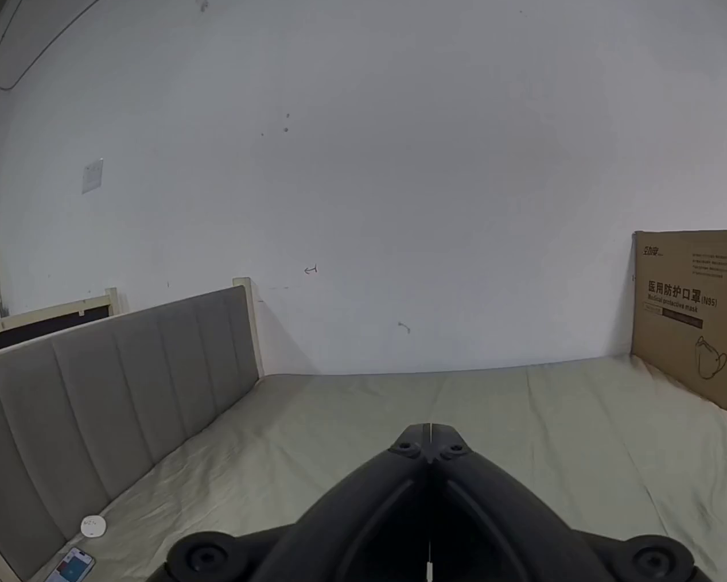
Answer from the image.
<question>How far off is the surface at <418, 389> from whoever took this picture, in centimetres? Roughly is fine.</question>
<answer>Looks like 101 cm.</answer>
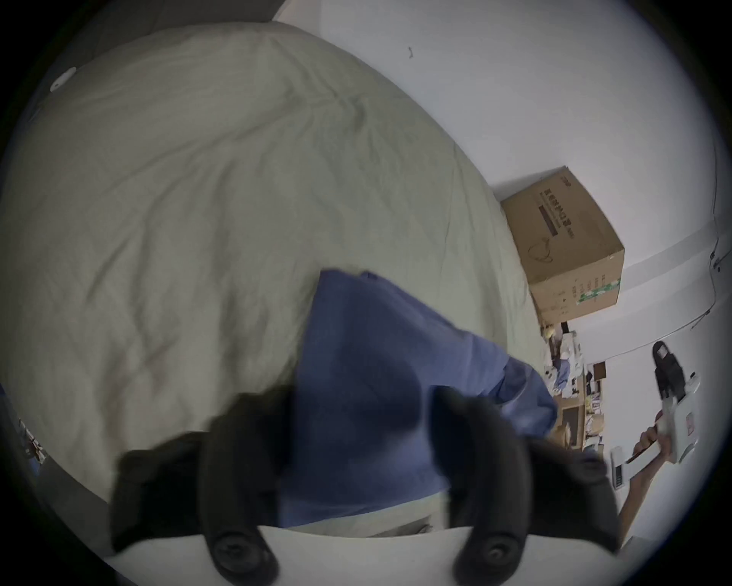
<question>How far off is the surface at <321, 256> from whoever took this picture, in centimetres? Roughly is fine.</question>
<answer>Looks like 15 cm.</answer>
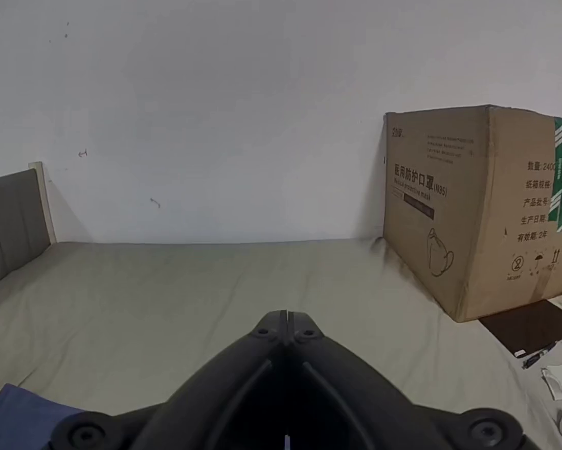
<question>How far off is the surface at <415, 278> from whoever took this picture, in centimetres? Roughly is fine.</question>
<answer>Looks like 82 cm.</answer>
